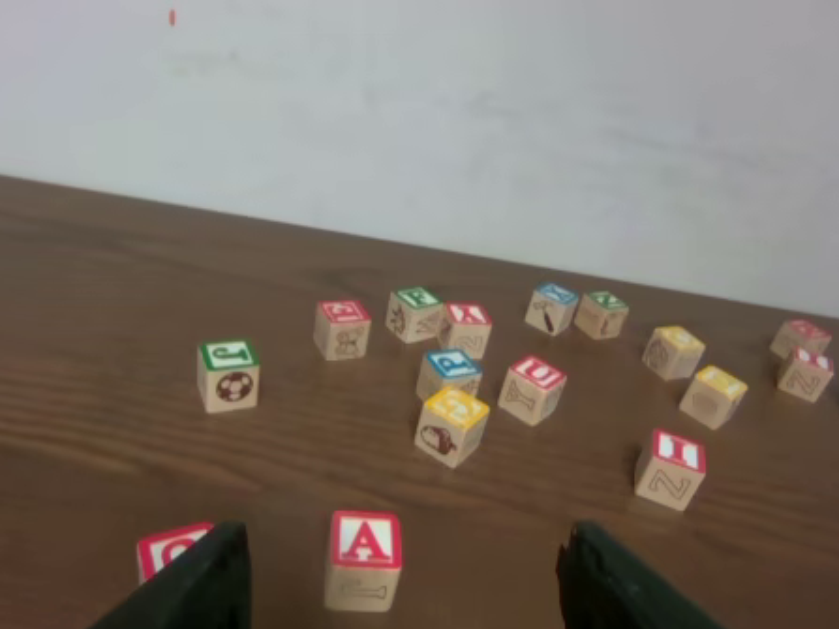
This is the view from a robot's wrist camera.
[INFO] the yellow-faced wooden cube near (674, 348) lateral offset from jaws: 210 millimetres right
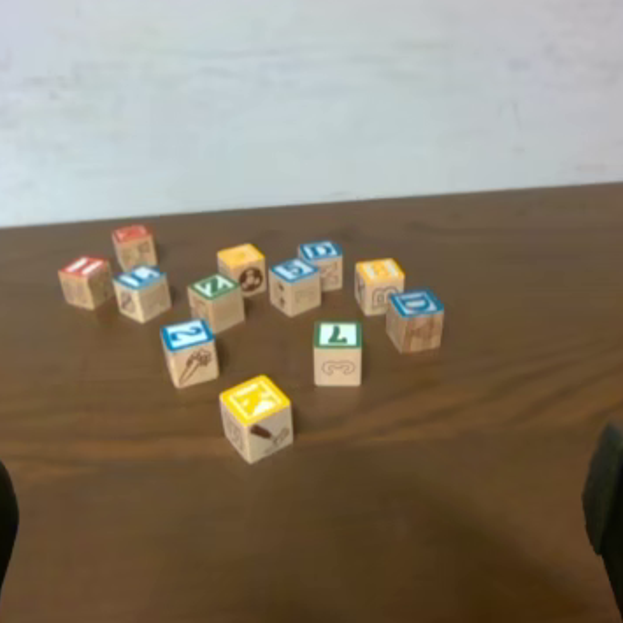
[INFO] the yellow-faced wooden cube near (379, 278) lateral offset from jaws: 61 millimetres right
